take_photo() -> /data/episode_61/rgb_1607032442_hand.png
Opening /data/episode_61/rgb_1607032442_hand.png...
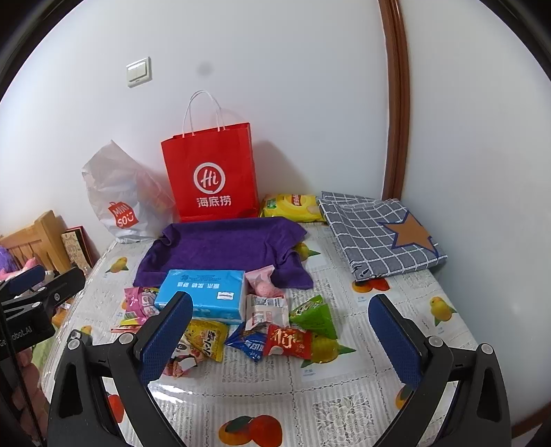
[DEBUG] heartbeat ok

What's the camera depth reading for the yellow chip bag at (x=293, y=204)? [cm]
The yellow chip bag at (x=293, y=204) sits about 59.9 centimeters away.

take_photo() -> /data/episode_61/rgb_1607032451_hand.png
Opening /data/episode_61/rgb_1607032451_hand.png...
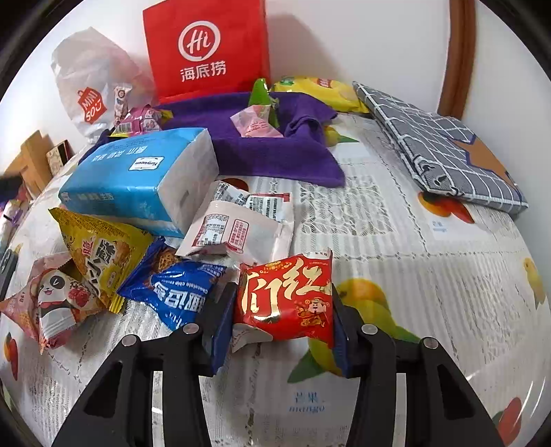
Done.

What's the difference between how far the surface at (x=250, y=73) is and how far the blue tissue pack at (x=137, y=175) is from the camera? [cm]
by 18.1 centimeters

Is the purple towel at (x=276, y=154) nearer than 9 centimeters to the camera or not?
No.

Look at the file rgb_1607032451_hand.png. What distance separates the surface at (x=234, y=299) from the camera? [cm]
Its depth is about 9.7 centimeters.

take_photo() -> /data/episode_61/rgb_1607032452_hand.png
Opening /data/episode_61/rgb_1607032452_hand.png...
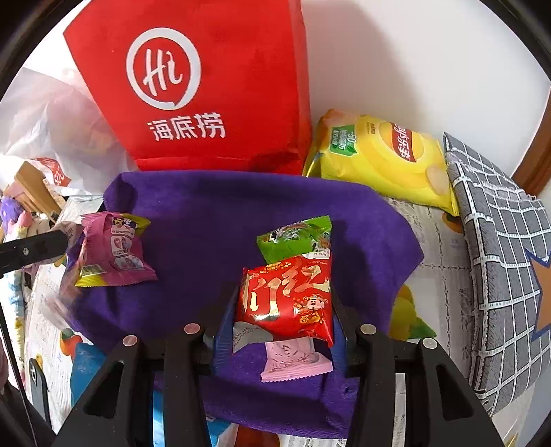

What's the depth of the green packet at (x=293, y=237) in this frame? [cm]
15.7 centimeters.

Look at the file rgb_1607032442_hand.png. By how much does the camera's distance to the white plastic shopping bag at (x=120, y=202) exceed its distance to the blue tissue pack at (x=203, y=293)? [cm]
Looks like 14.7 centimeters.

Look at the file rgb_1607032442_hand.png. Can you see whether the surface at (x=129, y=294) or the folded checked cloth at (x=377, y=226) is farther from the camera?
That's the folded checked cloth at (x=377, y=226).

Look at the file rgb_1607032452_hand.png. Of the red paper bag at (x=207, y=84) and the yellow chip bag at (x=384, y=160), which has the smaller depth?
That would be the red paper bag.

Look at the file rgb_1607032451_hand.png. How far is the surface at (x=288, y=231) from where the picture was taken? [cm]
It's roughly 15.2 centimeters from the lens.

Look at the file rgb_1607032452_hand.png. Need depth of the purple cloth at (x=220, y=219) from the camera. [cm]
Depth: 21.7 centimeters.

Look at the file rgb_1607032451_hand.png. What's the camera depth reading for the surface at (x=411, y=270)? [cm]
Maybe 12.7 centimeters.

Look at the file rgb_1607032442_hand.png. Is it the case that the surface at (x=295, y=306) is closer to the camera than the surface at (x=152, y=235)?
Yes.

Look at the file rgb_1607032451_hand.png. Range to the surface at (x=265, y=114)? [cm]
Roughly 23.6 centimeters.

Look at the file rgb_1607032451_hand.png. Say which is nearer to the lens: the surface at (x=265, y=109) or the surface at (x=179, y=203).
That's the surface at (x=179, y=203).

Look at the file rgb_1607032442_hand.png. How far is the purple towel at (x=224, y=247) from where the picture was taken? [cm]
About 51.2 centimeters.

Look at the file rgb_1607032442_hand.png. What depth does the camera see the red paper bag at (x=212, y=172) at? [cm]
50.2 centimeters from the camera.

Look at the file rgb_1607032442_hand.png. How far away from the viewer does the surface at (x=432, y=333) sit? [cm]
25.4 centimeters or so.

